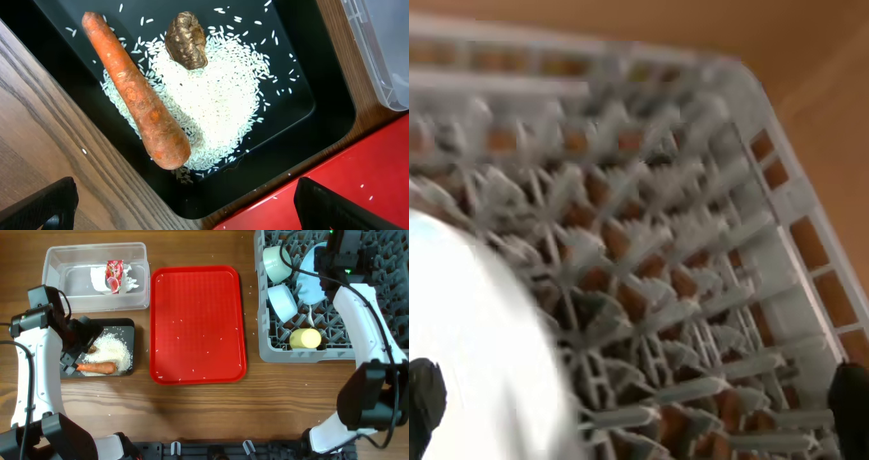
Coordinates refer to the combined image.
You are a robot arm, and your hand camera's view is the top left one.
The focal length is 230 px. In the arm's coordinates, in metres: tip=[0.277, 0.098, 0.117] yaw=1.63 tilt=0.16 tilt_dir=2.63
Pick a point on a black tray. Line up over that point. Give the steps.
Black tray: pixel (292, 133)
Where the gripper would land: (175, 104)
Gap right in the picture ≈ 0.118 m
Gap up in the picture ≈ -0.031 m
Picture right, in the arm's axes = (cos(yaw), sin(yaw)) = (cos(1.63), sin(1.63)) = (-0.059, 0.998)
Picture up, in the arm's axes = (-sin(yaw), cos(yaw)) = (-0.998, -0.059)
Move = gap right × picture right + gap up × picture up = 0.118 × (-0.059, 0.998) + (-0.031) × (-0.998, -0.059) = (0.024, 0.120) m
New position = tip + move = (0.277, 0.098) + (0.024, 0.120) = (0.301, 0.218) m
Length of the move = √(0.024² + 0.120²) = 0.122 m
Lined up before moving (within 0.02 m)? 0.122 ≥ 0.02, so no
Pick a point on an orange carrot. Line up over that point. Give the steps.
Orange carrot: pixel (138, 101)
Where the gripper would land: (175, 104)
Gap right in the picture ≈ -0.030 m
Gap up in the picture ≈ 0.012 m
Picture right, in the arm's axes = (cos(yaw), sin(yaw)) = (cos(1.63), sin(1.63)) = (-0.059, 0.998)
Picture up, in the arm's axes = (-sin(yaw), cos(yaw)) = (-0.998, -0.059)
Move = gap right × picture right + gap up × picture up = -0.030 × (-0.059, 0.998) + 0.012 × (-0.998, -0.059) = (-0.010, -0.031) m
New position = tip + move = (0.277, 0.098) + (-0.010, -0.031) = (0.267, 0.067) m
Length of the move = √((-0.010)² + (-0.031)²) = 0.033 m
Lined up before moving (within 0.02 m)? 0.033 ≥ 0.02, so no
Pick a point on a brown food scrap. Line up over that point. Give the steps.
Brown food scrap: pixel (186, 39)
Where the gripper would land: (175, 104)
Gap right in the picture ≈ 0.007 m
Gap up in the picture ≈ 0.060 m
Picture right, in the arm's axes = (cos(yaw), sin(yaw)) = (cos(1.63), sin(1.63)) = (-0.059, 0.998)
Picture up, in the arm's axes = (-sin(yaw), cos(yaw)) = (-0.998, -0.059)
Move = gap right × picture right + gap up × picture up = 0.007 × (-0.059, 0.998) + 0.060 × (-0.998, -0.059) = (-0.060, 0.003) m
New position = tip + move = (0.277, 0.098) + (-0.060, 0.003) = (0.217, 0.101) m
Length of the move = √((-0.060)² + 0.003²) = 0.060 m
Lined up before moving (within 0.02 m)? 0.060 ≥ 0.02, so no
